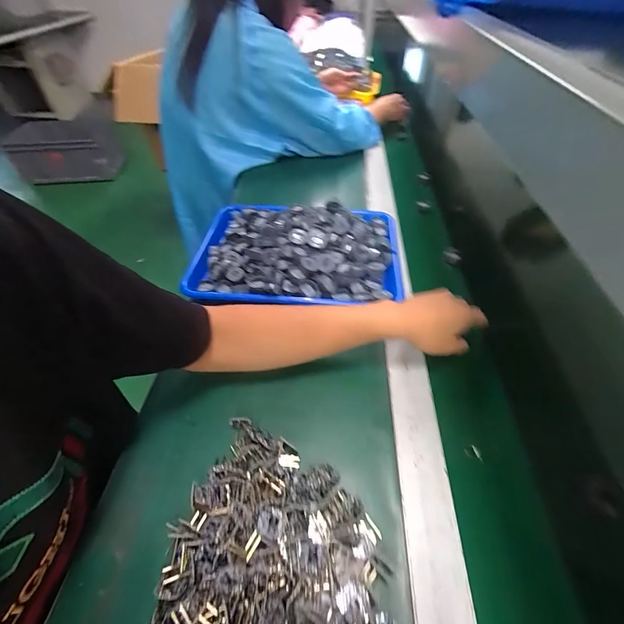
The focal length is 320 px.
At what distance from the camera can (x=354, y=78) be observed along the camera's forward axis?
1143mm

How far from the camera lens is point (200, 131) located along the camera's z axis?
77.9 centimetres

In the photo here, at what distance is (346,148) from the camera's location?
836mm

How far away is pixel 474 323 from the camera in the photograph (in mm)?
409

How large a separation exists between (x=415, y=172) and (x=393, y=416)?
70.4 centimetres

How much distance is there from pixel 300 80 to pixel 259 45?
4.17 inches

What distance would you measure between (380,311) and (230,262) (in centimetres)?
26.7

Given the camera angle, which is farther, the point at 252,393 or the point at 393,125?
the point at 393,125

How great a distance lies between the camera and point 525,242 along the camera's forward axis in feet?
4.20

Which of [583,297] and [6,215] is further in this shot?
[583,297]

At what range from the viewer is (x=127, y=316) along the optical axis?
0.27 m

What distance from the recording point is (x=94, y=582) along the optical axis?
0.882ft

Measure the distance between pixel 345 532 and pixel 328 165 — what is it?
83.3 centimetres

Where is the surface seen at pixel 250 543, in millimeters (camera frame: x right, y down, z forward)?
(-53, 198, 269)

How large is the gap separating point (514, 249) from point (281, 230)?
1.21 m

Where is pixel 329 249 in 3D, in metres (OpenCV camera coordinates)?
(0.029, -0.100, 0.507)

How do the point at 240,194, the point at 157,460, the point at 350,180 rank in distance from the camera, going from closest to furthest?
the point at 157,460
the point at 350,180
the point at 240,194

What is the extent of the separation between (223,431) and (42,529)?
0.17m

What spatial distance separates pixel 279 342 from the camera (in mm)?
361

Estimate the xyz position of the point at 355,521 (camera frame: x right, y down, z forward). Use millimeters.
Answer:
(40, 192, 288)

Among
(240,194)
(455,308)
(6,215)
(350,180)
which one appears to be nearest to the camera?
(6,215)

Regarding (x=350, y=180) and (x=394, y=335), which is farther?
(x=350, y=180)

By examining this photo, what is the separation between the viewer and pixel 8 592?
0.657 feet
